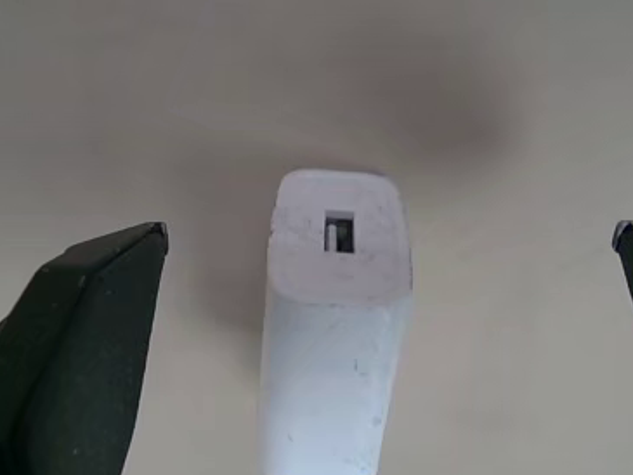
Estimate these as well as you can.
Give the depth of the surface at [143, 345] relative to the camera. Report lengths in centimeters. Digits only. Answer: 9.5
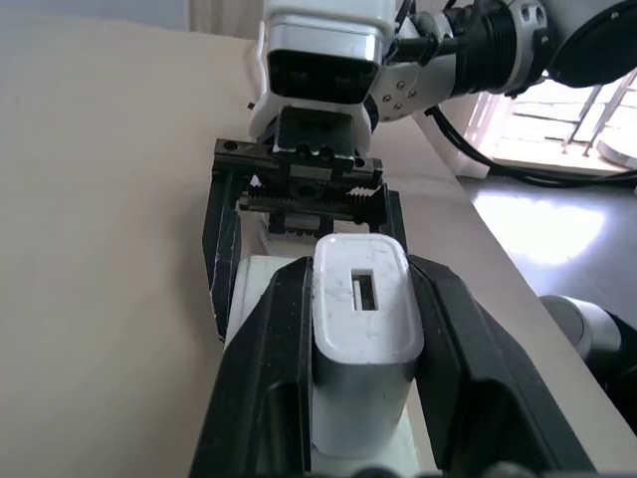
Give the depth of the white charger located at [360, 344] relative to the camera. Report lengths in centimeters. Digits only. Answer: 7.7
